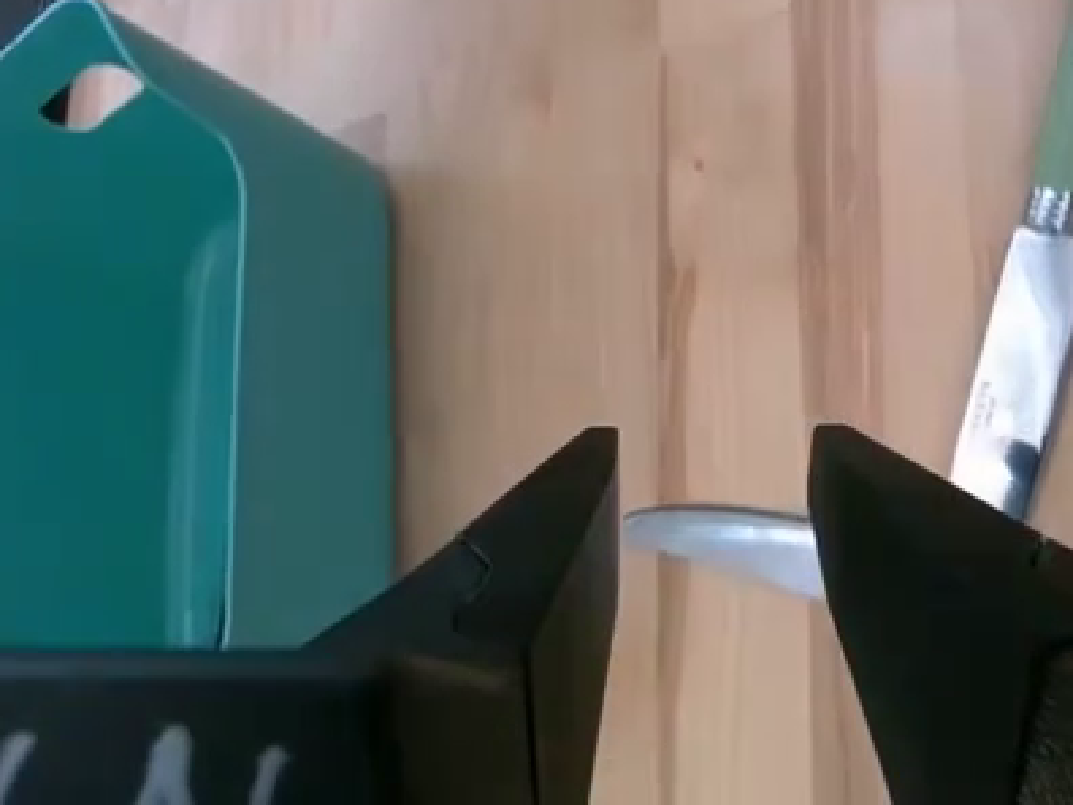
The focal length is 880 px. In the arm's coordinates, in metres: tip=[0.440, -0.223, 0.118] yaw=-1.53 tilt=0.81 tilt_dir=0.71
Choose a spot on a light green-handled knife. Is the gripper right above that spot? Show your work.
Light green-handled knife: at (1012, 369)
Where the gripper would land: (960, 513)
Error right in the image ≈ 0.016 m
Error up in the image ≈ 0.033 m
Image right, in the arm's axes = (cos(yaw), sin(yaw)) = (cos(-1.53), sin(-1.53)) = (0.041, -0.999)
Image up, in the arm's axes = (-sin(yaw), cos(yaw)) = (0.999, 0.041)
Move = error right × image right + error up × image up = 0.016 × (0.041, -0.999) + 0.033 × (0.999, 0.041) = (0.034, -0.015) m
Goal = tip + move = (0.440, -0.223) + (0.034, -0.015) = (0.474, -0.238) m
Distance to move = √(0.034² + (-0.015)²) = 0.037 m
Lined up (within 0.02 m)? 0.037 ≥ 0.02, so no
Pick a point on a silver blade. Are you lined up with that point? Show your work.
Silver blade: at (1047, 264)
Where the gripper would land: (960, 513)
Error right in the image ≈ 0.027 m
Error up in the image ≈ 0.057 m
Image right, in the arm's axes = (cos(yaw), sin(yaw)) = (cos(-1.53), sin(-1.53)) = (0.041, -0.999)
Image up, in the arm's axes = (-sin(yaw), cos(yaw)) = (0.999, 0.041)
Move = error right × image right + error up × image up = 0.027 × (0.041, -0.999) + 0.057 × (0.999, 0.041) = (0.058, -0.025) m
Goal = tip + move = (0.440, -0.223) + (0.058, -0.025) = (0.498, -0.248) m
Distance to move = √(0.058² + (-0.025)²) = 0.063 m
Lined up (within 0.02 m)? 0.063 ≥ 0.02, so no
